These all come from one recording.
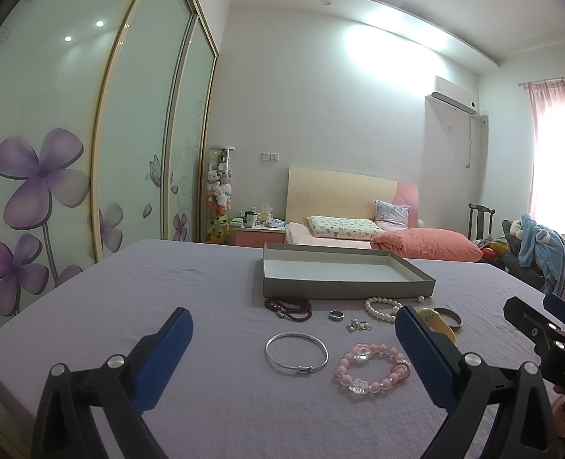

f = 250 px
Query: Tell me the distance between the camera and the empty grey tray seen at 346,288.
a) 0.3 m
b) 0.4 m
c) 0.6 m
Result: b
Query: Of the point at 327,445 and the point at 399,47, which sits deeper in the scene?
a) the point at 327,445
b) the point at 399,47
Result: b
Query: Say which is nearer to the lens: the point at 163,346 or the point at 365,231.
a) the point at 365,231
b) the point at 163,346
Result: b
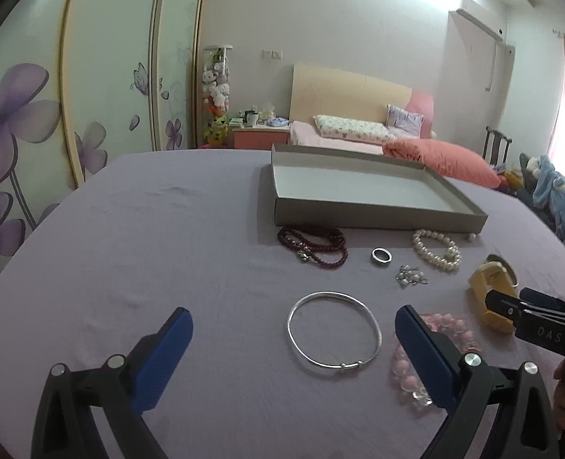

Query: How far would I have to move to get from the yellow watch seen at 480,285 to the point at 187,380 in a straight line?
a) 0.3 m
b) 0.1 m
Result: a
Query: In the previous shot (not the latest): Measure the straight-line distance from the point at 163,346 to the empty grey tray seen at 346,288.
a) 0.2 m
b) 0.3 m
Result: b
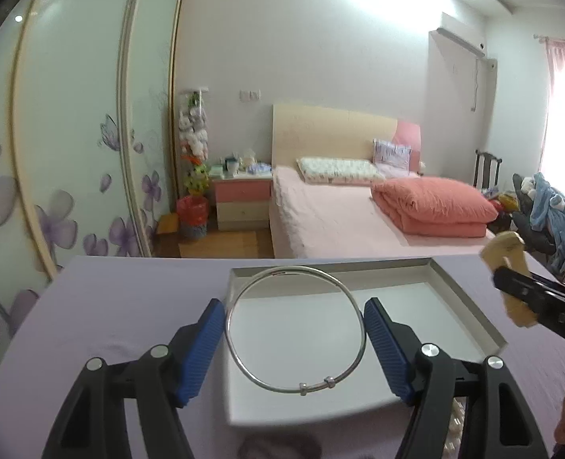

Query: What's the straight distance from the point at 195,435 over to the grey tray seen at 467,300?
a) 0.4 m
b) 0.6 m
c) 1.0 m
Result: a
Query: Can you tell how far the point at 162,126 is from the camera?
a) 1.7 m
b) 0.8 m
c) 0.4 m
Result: a
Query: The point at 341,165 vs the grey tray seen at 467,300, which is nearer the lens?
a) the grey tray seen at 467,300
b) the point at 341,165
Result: a
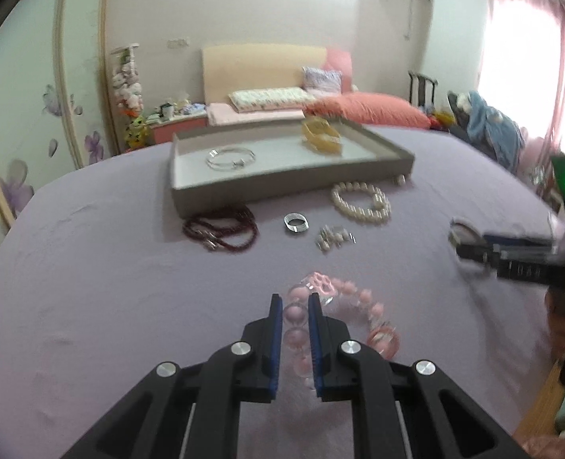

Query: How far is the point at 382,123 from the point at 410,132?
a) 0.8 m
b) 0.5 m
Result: a
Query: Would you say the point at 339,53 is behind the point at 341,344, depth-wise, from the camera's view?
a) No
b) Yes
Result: b
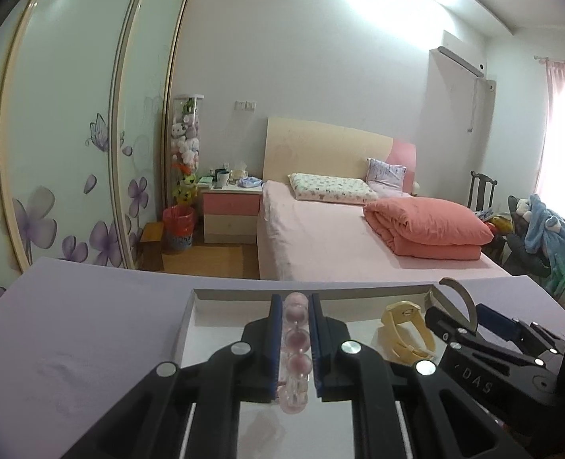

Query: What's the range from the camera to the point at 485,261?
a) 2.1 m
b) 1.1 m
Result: b
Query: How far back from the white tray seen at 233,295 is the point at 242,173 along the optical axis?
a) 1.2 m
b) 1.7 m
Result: b
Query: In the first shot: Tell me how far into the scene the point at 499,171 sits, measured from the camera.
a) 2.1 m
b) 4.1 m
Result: a
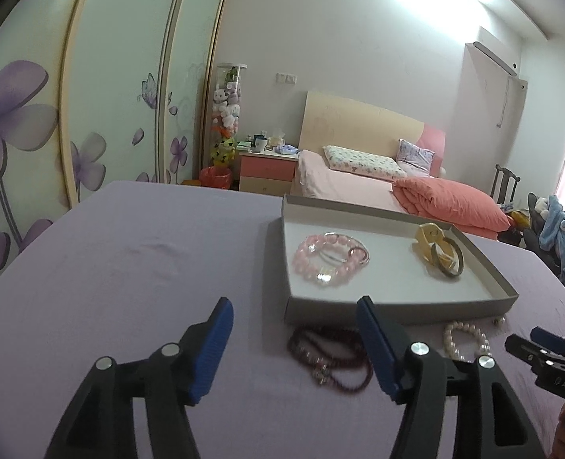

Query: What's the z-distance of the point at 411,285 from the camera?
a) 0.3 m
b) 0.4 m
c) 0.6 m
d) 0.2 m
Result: a
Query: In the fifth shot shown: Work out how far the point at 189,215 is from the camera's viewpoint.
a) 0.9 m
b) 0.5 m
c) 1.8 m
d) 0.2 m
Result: c
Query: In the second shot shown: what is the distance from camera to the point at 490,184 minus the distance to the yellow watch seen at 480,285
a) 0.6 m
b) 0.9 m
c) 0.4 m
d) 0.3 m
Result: b
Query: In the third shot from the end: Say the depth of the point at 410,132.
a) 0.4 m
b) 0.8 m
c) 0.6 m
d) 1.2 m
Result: c
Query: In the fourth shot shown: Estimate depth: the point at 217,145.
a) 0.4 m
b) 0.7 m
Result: a
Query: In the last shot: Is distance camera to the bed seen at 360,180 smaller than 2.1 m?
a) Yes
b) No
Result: a
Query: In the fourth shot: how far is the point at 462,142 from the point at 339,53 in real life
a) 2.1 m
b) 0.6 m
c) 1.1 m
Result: a
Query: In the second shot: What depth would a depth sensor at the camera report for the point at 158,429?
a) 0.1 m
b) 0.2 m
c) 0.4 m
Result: a
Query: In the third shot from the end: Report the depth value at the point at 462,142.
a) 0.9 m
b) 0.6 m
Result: b
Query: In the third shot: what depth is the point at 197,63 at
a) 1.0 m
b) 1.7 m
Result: b
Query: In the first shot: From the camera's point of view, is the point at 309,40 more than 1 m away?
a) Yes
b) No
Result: a
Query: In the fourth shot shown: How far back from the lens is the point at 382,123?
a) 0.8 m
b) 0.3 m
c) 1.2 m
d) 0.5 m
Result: c
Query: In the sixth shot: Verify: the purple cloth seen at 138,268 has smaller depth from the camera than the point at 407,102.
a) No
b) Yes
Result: b
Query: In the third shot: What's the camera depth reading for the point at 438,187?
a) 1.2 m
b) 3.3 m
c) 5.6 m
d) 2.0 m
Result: a
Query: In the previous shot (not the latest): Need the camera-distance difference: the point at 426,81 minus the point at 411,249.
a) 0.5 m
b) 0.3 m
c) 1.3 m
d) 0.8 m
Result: d
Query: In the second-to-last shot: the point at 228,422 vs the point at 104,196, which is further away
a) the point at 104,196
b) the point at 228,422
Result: a
